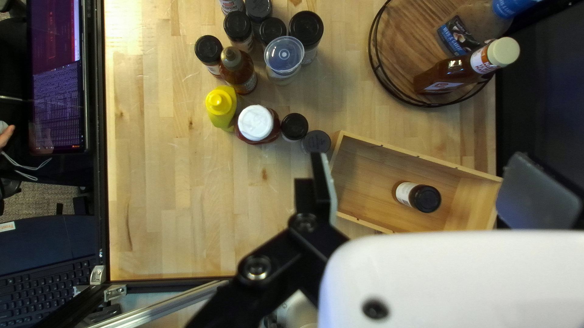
Of the yellow squeeze bottle at [221, 109] and the surface at [81, 261], the camera is farther from the surface at [81, 261].
Relative to the camera, the surface at [22, 116] sits at a depth of 809 mm.
Relative to the camera, the surface at [452, 69] sits at a depth of 476 mm.
The z-distance from the camera to the dark red jar at [271, 131] is 481 mm.
The camera sees the surface at [154, 18] at a depth of 618 mm.
From the camera's viewpoint, the farther of the surface at [179, 179] and the surface at [320, 27] is the surface at [179, 179].
From the lens, the surface at [262, 139] is about 485 mm away.
